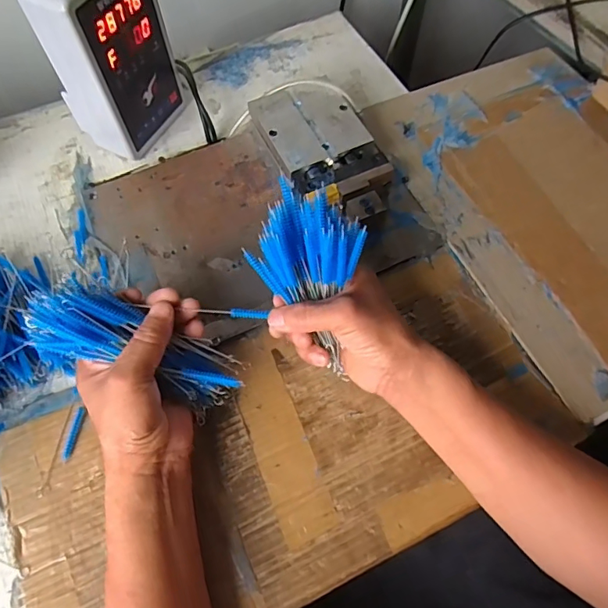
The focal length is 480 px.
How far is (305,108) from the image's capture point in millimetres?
514

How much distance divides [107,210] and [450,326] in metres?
0.370

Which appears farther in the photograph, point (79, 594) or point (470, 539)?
point (470, 539)

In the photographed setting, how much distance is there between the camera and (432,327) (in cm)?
44.6

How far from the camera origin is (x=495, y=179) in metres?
0.525

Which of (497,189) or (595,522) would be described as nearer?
(595,522)

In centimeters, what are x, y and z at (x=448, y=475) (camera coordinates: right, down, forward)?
(11.7, 13.9, 38.5)

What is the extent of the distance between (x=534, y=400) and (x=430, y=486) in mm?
123

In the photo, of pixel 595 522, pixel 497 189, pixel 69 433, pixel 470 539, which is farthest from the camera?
pixel 497 189

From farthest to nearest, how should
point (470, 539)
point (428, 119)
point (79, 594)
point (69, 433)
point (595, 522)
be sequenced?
point (428, 119) > point (470, 539) > point (69, 433) > point (79, 594) > point (595, 522)

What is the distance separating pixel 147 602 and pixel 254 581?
8.3 centimetres

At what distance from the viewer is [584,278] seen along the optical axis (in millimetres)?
464

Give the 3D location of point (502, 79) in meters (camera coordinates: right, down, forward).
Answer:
(0.258, -0.292, 0.619)

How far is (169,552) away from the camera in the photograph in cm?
32.6

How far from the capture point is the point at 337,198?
0.464 metres

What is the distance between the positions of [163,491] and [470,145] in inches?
18.64

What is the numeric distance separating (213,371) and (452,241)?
270 mm

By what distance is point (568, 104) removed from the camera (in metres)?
0.593

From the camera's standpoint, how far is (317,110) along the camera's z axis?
1.683 ft

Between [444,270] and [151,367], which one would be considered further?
[444,270]

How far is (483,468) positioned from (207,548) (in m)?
0.218

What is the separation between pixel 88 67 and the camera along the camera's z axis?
0.439 meters

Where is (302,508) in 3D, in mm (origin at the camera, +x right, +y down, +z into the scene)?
(-2, 162, 377)
